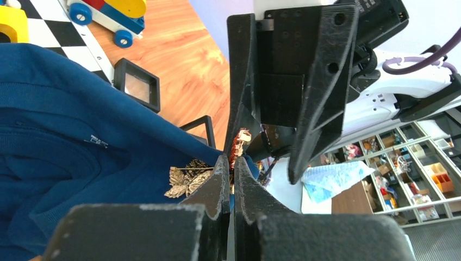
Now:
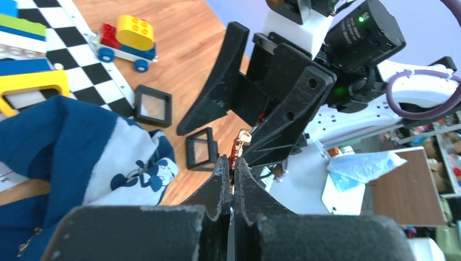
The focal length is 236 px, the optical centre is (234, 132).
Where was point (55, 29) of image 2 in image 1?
out of view
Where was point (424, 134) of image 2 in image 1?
[356, 159]
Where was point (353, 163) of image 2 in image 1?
[326, 173]
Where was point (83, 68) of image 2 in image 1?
[47, 22]
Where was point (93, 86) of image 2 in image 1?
[61, 47]
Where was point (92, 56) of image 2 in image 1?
[60, 11]
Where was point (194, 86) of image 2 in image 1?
[180, 76]
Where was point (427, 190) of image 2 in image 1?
[364, 207]
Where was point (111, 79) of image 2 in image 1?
[84, 45]
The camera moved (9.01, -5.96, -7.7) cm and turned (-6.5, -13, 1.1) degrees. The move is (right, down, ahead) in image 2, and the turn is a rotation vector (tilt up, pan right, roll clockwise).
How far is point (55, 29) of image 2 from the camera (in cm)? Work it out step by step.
In image 1: out of view, so can't triangulate
Depth ≈ 38.7 cm
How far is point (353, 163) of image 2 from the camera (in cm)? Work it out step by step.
In image 1: (326, 173)
Lens distortion: small
With the camera's turn undone = (326, 173) rotated by (6.5, 13, -1.1) degrees = (394, 147)
Shift in x = 394 − 353 = 41 px
Pixels from centre = 394 − 234 = 160 px
Depth = (focal length × move right − pixels from centre × move ahead) / shift = (236 × 9.01 − 160 × (-7.7)) / 41 = (2126.36 − (-1232)) / 41 = 3358.36 / 41 = 81.9 cm
